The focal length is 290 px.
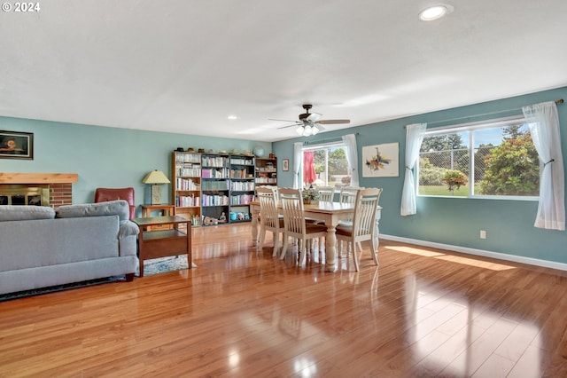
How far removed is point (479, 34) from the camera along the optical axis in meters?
2.27

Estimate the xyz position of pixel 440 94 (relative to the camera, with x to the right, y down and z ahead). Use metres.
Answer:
(2.08, -1.25, 3.83)

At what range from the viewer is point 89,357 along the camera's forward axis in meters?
1.75

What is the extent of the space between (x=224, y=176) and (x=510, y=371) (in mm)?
6555

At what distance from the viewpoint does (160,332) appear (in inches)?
80.6

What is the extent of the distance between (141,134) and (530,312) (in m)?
6.93

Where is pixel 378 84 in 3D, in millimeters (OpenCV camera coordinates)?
(1136, -1242, 3455)

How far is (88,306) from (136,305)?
0.40 meters

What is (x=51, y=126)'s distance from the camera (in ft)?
17.9

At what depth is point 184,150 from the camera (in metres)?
6.98

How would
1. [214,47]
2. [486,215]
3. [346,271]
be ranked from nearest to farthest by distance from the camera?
[214,47], [346,271], [486,215]

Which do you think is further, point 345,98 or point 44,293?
point 345,98

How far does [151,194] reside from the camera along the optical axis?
6383 mm

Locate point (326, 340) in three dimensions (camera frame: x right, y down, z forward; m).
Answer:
(0.29, 1.01, 1.94)

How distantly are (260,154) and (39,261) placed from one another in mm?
5742

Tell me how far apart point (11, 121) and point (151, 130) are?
2.32 metres

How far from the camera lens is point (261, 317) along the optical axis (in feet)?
7.50

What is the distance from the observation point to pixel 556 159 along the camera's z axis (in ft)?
11.5

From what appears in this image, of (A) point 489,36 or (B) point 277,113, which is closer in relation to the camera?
(A) point 489,36

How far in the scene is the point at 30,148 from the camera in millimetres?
5281

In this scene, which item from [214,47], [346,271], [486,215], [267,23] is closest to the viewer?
[267,23]

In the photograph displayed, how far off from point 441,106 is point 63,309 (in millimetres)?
5225

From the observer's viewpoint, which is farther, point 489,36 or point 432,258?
point 432,258
